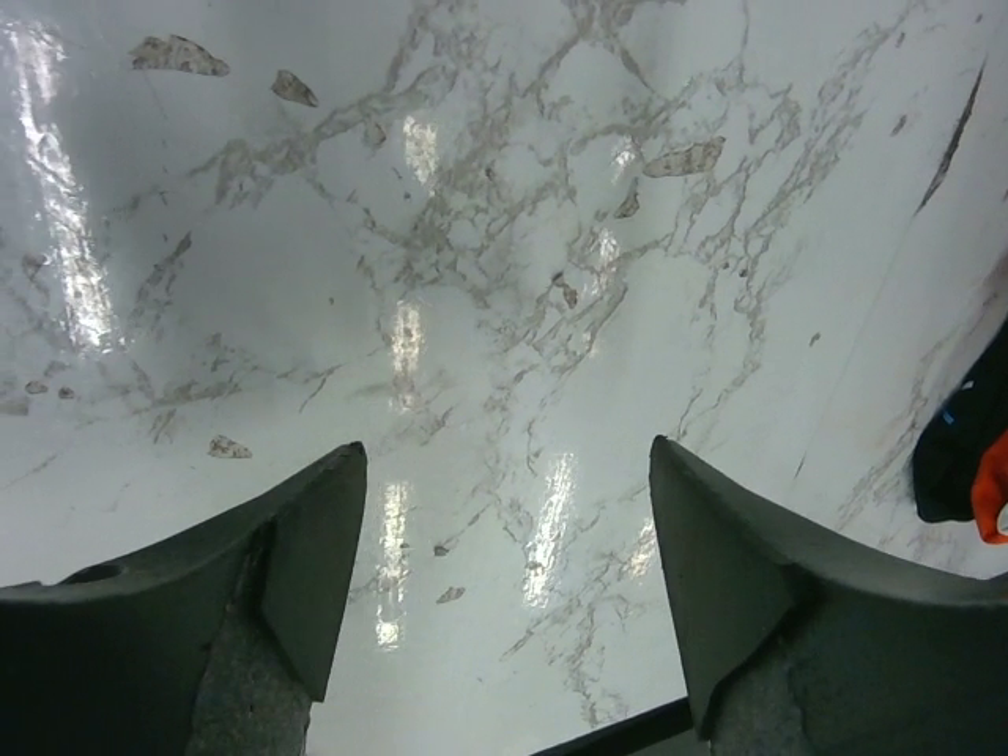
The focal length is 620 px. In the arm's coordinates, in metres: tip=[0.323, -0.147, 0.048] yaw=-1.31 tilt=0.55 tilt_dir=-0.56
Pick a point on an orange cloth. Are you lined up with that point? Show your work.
Orange cloth: at (985, 489)
Going straight down, the gripper lands at: (452, 384)
Offset right in the picture ≈ 0.272 m
Offset up in the picture ≈ -0.114 m
Picture right, in the arm's axes = (cos(yaw), sin(yaw)) = (cos(-1.31), sin(-1.31)) = (0.258, -0.966)
Picture up, in the arm's axes = (-sin(yaw), cos(yaw)) = (0.966, 0.258)
Move = offset right × picture right + offset up × picture up = 0.272 × (0.258, -0.966) + (-0.114) × (0.966, 0.258) = (-0.040, -0.292) m
Target = tip + move = (0.323, -0.147) + (-0.040, -0.292) = (0.283, -0.439) m
Distance to move = √((-0.040)² + (-0.292)²) = 0.295 m
Lined up (within 0.02 m)? 0.295 ≥ 0.02, so no
